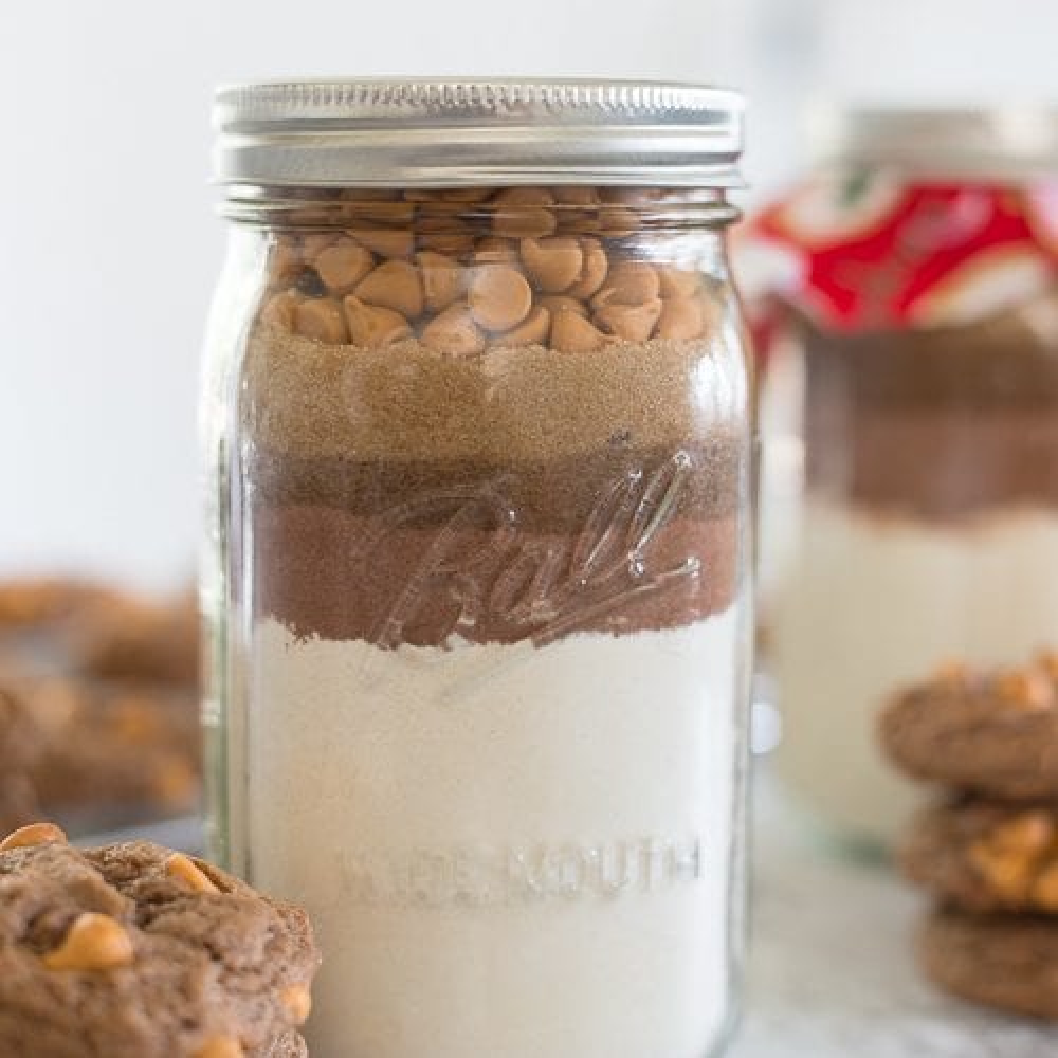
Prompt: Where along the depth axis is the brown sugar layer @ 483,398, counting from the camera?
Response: 50.3 cm

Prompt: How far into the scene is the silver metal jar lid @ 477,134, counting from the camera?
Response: 49.6 cm

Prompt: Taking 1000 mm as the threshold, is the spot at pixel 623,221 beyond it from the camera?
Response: No

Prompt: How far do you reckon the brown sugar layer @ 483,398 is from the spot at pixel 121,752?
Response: 23.4 cm

